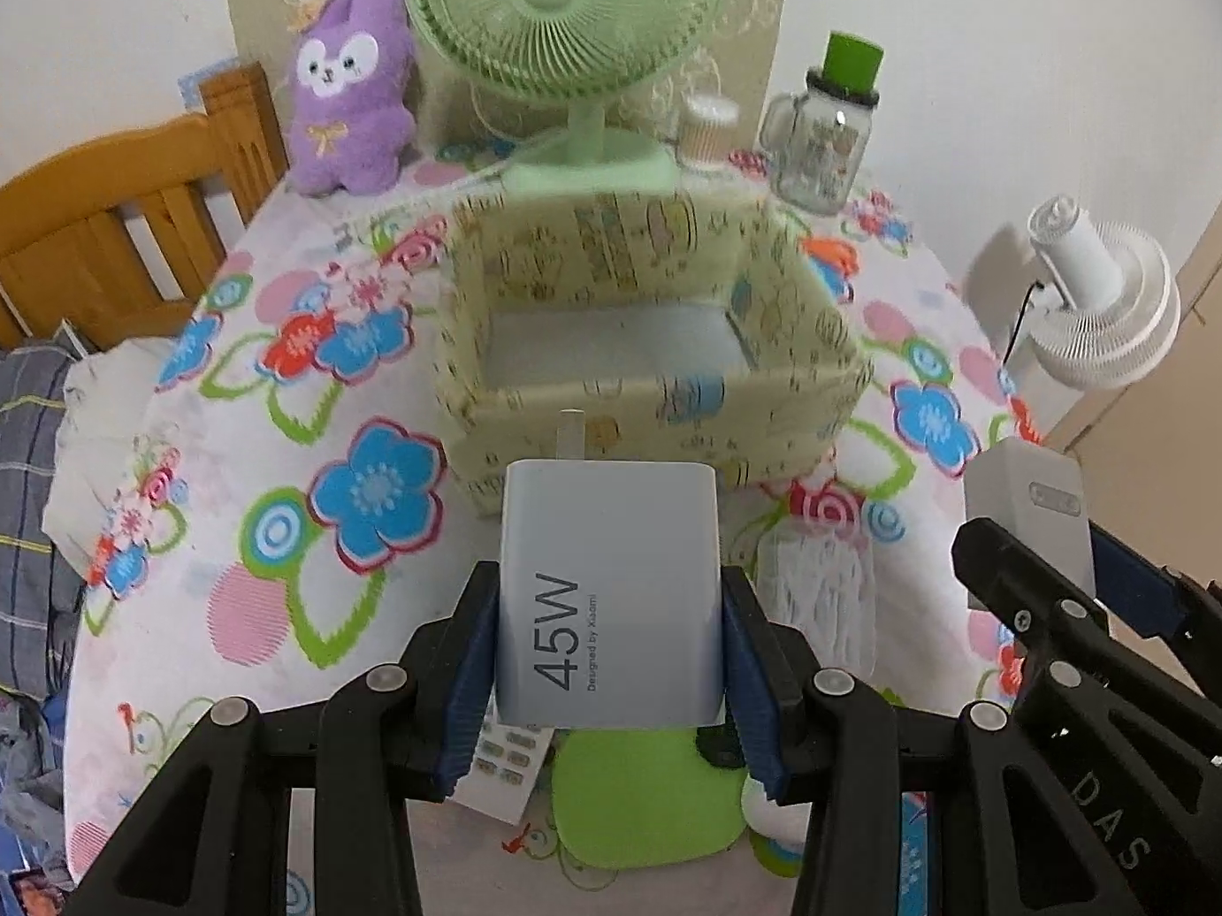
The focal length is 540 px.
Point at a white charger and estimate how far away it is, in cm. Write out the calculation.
Location: (609, 549)
Opposite edges: (500, 569), (719, 569)
Span in pixels = 719 − 500 = 219 px
Actual span ≈ 4.4 cm
Depth = focal length × actual span / span in pixels = 540 × 4.4 / 219 = 10.8 cm
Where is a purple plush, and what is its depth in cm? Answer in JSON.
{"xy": [349, 130], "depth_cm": 40.9}
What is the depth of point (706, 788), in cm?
20.4
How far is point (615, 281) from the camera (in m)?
0.345
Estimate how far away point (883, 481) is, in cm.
31.1
